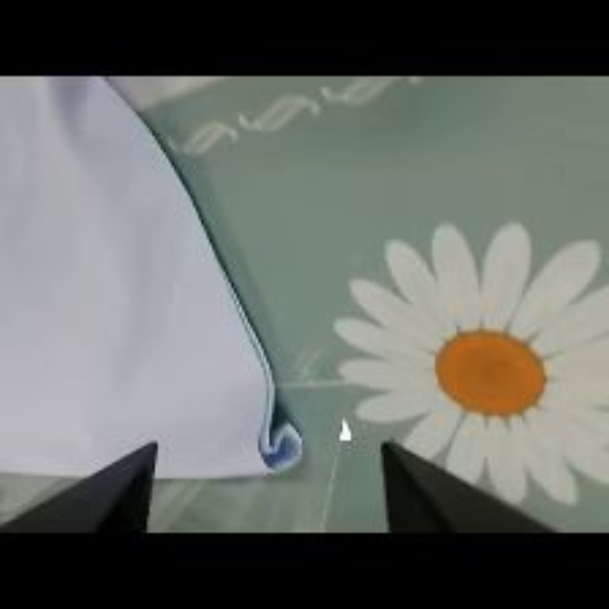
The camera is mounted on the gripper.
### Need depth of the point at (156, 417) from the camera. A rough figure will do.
34 centimeters

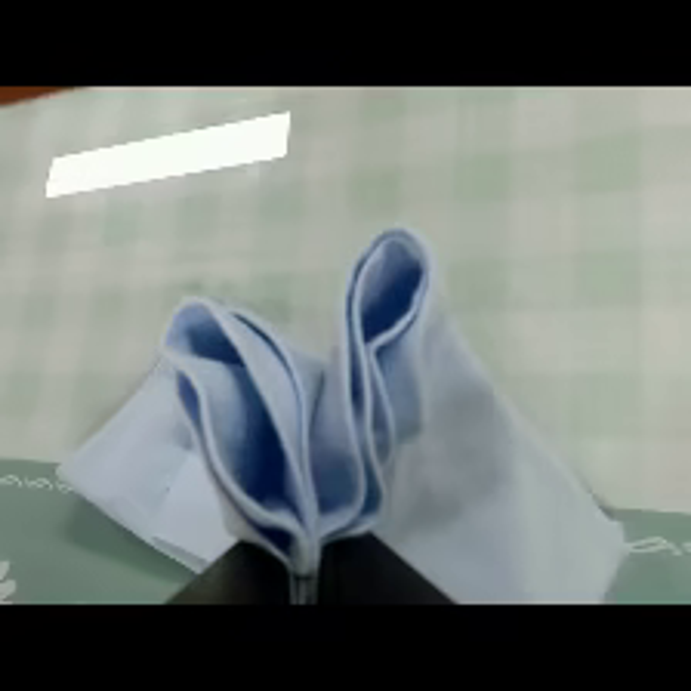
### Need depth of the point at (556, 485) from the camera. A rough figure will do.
40 centimeters

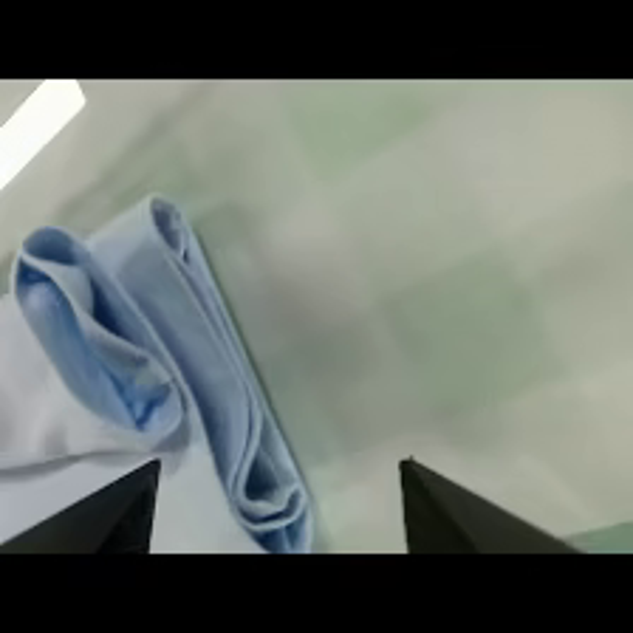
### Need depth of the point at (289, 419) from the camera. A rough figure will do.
21 centimeters

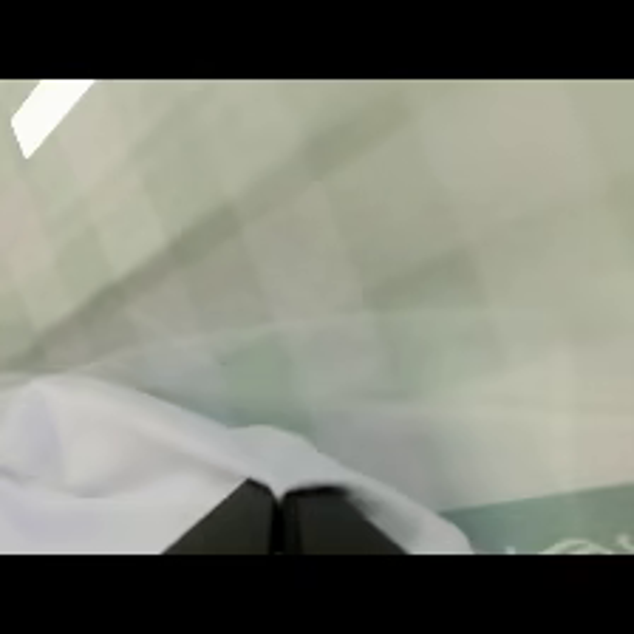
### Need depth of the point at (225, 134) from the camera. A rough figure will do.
23 centimeters

